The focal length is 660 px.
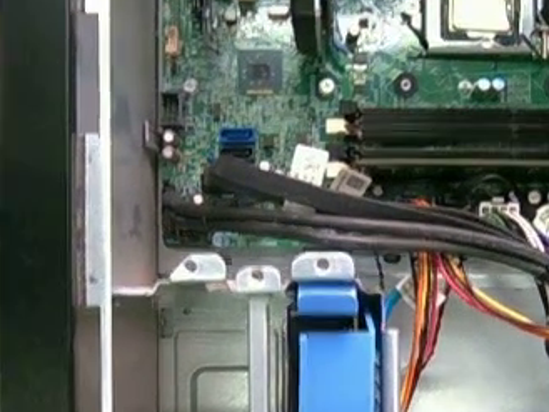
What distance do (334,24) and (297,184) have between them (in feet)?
0.356

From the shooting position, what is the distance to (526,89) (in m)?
0.324

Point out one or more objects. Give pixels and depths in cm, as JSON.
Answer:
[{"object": "disk", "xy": [336, 381], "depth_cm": 17.6}]

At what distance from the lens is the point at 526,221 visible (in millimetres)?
305

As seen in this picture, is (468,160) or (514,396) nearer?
(468,160)

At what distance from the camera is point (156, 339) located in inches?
12.90

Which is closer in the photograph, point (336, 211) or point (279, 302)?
point (279, 302)

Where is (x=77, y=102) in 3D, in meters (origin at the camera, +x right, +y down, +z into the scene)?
(-0.050, -0.026, 0.178)

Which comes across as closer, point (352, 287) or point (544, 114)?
point (352, 287)

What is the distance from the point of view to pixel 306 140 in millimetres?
326

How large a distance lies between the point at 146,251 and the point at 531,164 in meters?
0.173

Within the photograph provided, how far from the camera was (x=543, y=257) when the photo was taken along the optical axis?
253 millimetres

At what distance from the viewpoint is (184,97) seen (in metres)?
0.329

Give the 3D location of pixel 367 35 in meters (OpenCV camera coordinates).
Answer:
(0.046, -0.083, 0.332)

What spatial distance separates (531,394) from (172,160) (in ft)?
0.703

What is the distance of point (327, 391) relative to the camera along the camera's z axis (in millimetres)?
175

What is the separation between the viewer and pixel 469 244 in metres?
0.255

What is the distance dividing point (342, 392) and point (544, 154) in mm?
193
